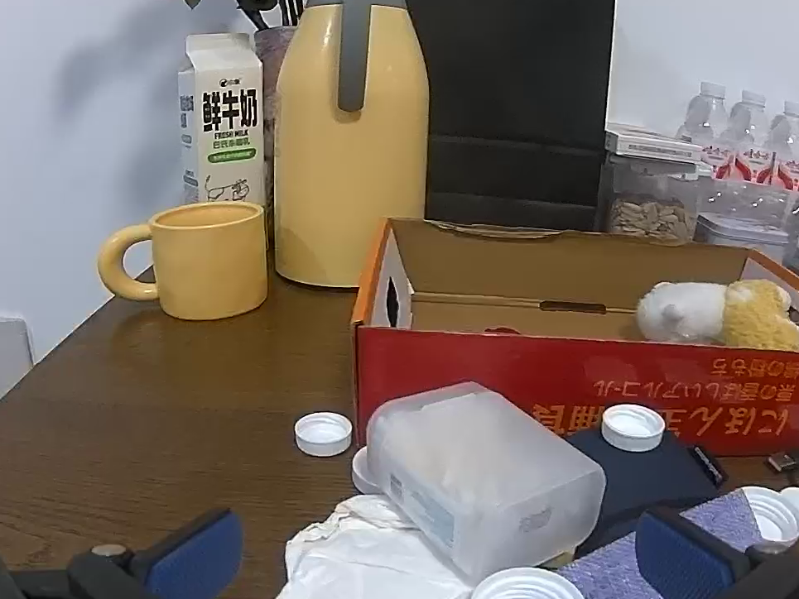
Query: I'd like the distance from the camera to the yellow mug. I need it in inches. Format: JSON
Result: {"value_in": 17.2}
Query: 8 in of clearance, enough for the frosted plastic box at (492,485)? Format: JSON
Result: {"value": true}
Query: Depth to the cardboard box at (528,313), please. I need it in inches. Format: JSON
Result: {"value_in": 19.8}
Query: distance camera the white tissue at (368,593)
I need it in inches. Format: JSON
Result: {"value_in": 8.2}
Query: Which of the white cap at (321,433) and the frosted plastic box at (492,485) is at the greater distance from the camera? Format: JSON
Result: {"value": "white cap"}
